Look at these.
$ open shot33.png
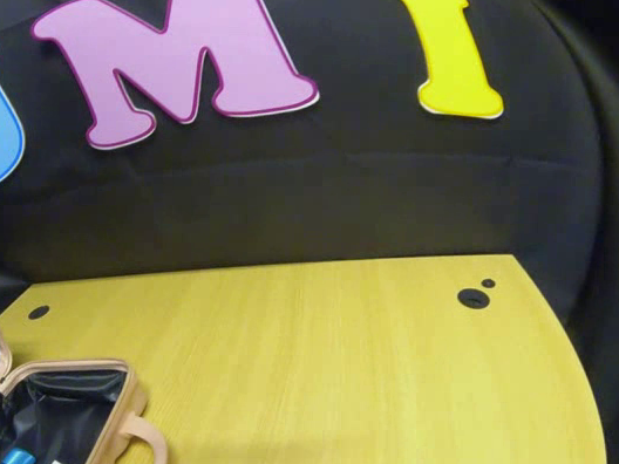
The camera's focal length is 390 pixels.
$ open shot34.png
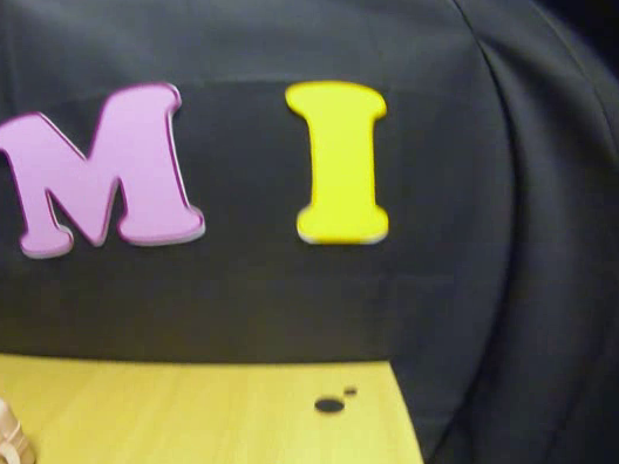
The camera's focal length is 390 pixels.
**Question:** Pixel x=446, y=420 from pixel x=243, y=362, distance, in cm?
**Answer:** 56.8 cm

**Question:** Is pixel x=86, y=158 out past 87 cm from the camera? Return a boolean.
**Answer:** false

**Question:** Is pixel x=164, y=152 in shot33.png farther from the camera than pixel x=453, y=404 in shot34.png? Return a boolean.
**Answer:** false

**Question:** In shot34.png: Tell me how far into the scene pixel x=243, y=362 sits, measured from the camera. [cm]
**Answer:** 70.1 cm

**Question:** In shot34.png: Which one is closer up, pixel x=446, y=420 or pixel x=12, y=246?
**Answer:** pixel x=12, y=246

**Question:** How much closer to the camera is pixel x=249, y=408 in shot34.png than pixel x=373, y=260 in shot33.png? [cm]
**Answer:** 13.0 cm

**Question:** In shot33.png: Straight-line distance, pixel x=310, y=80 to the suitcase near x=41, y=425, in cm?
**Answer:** 68.2 cm

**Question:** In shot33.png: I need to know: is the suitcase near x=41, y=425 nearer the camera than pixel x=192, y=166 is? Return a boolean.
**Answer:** true

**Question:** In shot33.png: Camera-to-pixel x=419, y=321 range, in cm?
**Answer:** 55.9 cm

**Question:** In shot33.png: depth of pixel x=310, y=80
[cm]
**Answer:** 52.4 cm

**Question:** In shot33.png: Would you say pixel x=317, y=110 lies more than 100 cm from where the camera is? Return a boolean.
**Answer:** false

